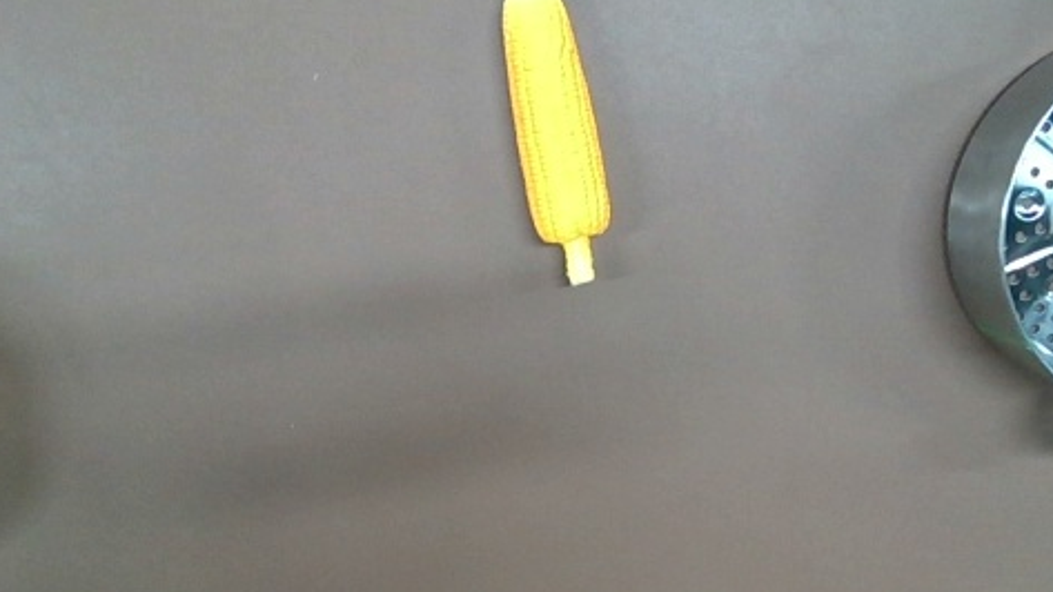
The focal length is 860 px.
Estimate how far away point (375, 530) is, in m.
0.634
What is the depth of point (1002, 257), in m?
0.502
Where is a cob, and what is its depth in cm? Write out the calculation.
Location: (557, 143)
Edges: (515, 119), (592, 106)
Size in pixels = √((592 − 515)² + (119 − 106)²) = 78 px
True size ≈ 4.8 cm
Distance from the camera = focal length × true size ÷ size in pixels = 860 × 4.8 ÷ 78 = 52.9 cm
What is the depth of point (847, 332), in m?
0.591
